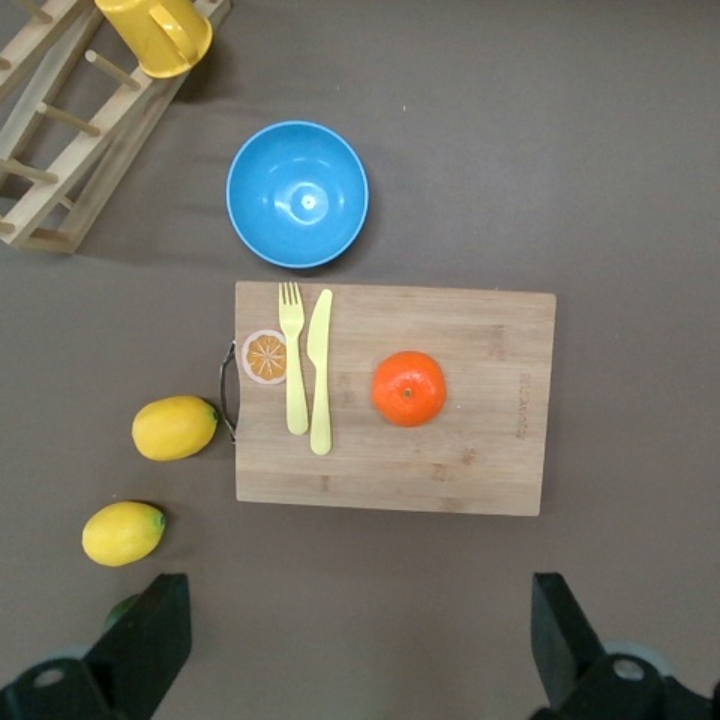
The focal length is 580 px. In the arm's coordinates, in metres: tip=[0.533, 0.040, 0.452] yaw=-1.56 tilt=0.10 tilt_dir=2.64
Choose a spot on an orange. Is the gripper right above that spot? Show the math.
Orange: pixel (410, 390)
Where the gripper would land: (409, 356)
Error right in the image ≈ 0.001 m
Error up in the image ≈ -0.028 m
Image right, in the arm's axes = (cos(yaw), sin(yaw)) = (cos(-1.56), sin(-1.56)) = (0.011, -1.000)
Image up, in the arm's axes = (-sin(yaw), cos(yaw)) = (1.000, 0.011)
Move = error right × image right + error up × image up = 0.001 × (0.011, -1.000) + (-0.028) × (1.000, 0.011) = (-0.028, -0.001) m
Goal = tip + move = (0.533, 0.040) + (-0.028, -0.001) = (0.505, 0.039) m
Length of the move = √((-0.028)² + (-0.001)²) = 0.028 m
Lined up (within 0.02 m)? 0.028 ≥ 0.02, so no
